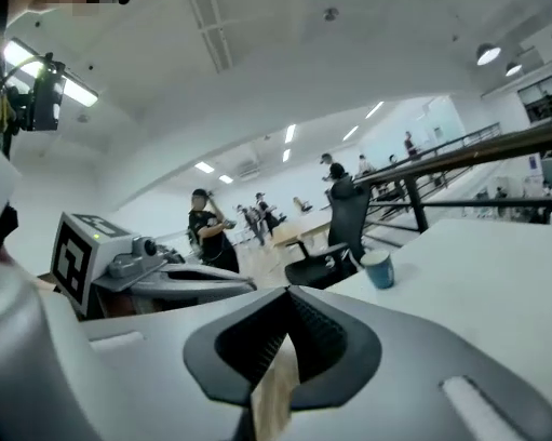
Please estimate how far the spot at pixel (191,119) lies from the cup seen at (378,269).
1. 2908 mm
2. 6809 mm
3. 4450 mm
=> 1
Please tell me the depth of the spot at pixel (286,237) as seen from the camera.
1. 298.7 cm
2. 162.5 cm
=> 2
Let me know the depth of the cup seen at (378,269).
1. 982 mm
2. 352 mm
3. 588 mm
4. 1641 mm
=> 2
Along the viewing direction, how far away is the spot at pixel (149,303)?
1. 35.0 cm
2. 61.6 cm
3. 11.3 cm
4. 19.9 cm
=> 3
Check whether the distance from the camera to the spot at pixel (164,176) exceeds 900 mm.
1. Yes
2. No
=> 1
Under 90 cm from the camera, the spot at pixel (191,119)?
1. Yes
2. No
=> 2
